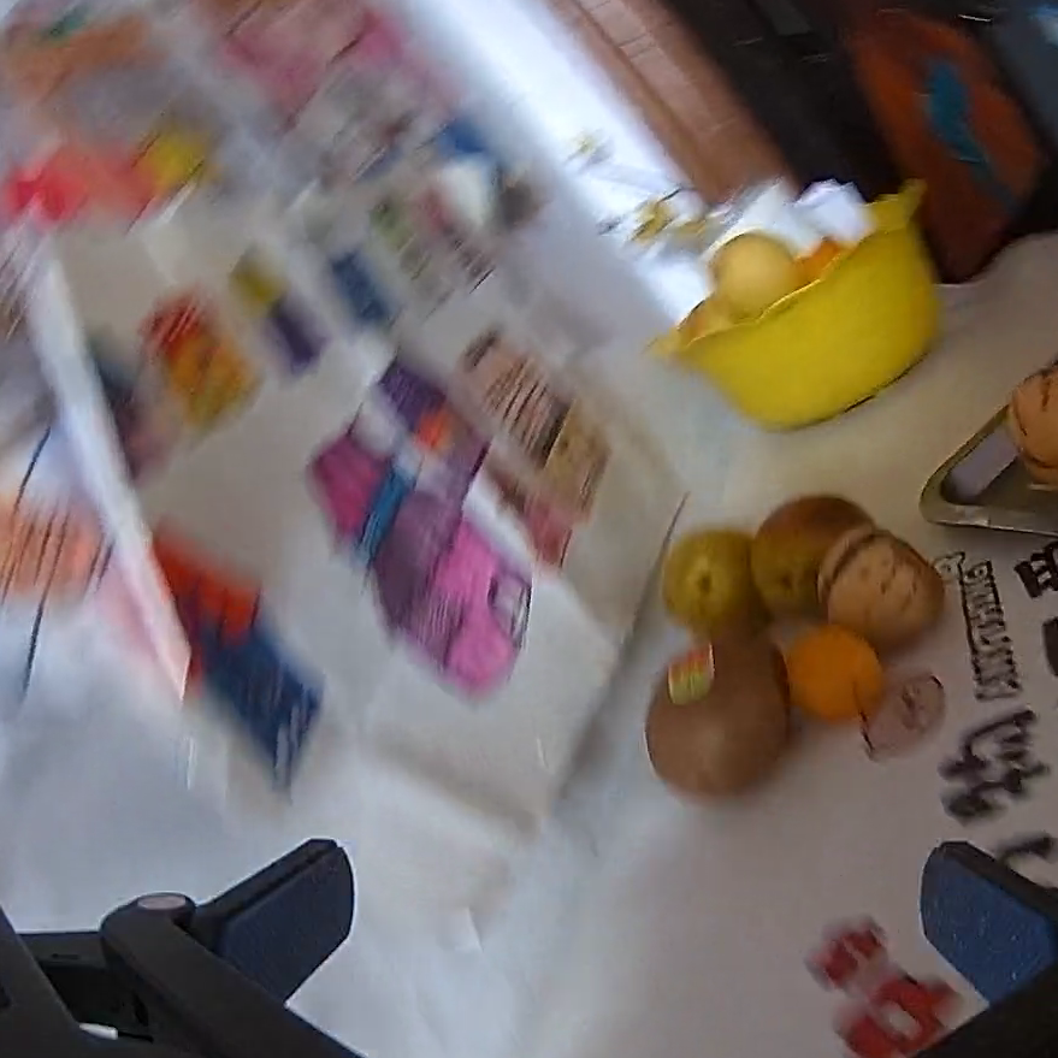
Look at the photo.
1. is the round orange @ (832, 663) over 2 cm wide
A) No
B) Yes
B)
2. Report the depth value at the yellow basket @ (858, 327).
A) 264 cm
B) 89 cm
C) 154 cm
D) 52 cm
D)
